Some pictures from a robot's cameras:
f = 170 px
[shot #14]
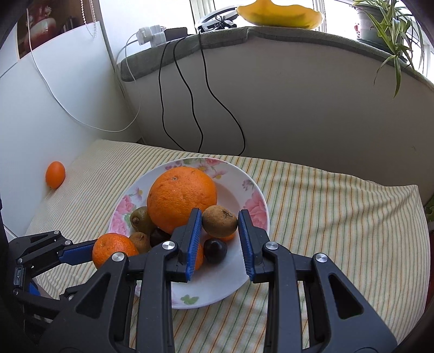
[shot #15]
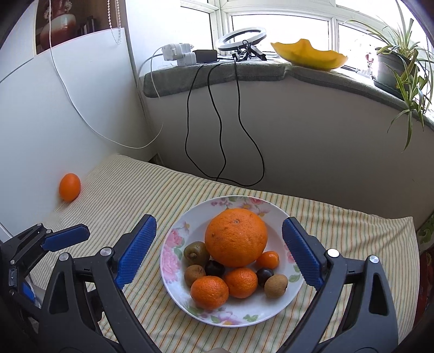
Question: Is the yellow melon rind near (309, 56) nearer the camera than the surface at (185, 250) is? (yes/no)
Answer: no

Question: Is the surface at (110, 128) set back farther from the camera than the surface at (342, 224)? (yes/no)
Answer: yes

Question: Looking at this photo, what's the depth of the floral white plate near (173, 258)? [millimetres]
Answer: 182

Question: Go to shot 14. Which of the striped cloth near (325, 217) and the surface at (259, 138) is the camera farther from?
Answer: surface at (259, 138)

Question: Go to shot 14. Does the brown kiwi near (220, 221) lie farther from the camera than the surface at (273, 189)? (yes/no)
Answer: no

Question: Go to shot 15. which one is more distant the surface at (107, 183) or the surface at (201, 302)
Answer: surface at (107, 183)

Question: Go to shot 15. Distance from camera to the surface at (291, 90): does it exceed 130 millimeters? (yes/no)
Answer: yes

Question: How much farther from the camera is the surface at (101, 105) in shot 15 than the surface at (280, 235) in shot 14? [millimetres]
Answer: 212

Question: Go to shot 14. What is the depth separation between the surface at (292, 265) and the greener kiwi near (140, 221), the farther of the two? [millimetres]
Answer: 95

